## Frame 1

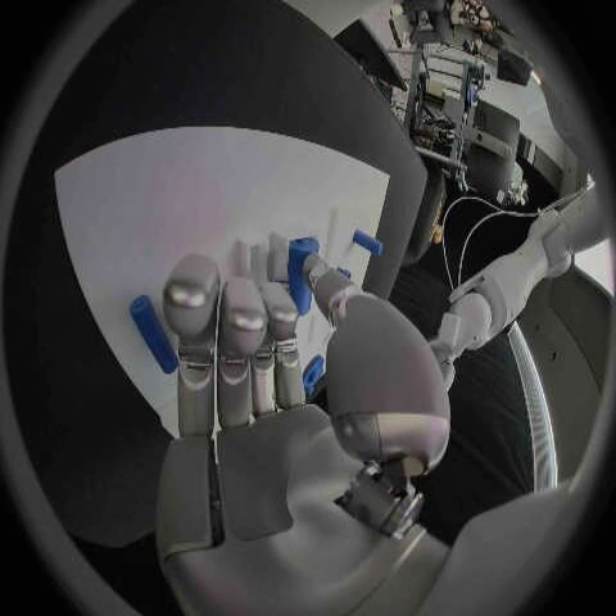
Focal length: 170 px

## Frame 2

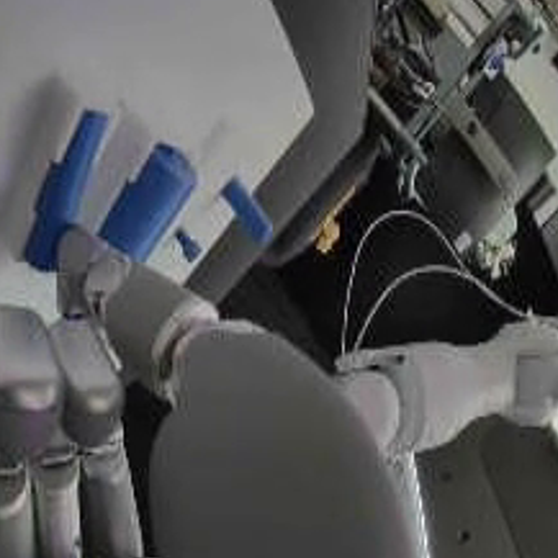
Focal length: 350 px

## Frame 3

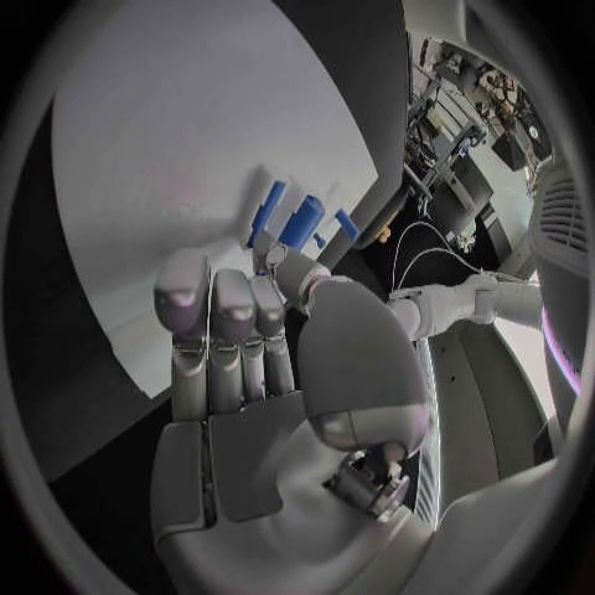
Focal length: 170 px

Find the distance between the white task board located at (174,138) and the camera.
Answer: 0.049 metres
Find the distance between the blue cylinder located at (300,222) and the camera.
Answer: 0.139 metres
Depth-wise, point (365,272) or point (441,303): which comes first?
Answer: Point (441,303)
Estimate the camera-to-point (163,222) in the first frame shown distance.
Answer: 0.079 metres
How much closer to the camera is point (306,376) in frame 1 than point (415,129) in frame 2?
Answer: 0.892 metres
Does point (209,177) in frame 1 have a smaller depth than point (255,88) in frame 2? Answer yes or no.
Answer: Yes
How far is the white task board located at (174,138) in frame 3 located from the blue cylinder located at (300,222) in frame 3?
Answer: 0.108 metres
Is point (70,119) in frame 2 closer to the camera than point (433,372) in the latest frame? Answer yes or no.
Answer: Yes
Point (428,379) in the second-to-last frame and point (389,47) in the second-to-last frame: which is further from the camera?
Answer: Point (389,47) in the second-to-last frame
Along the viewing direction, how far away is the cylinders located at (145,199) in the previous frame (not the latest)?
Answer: 0.129 metres
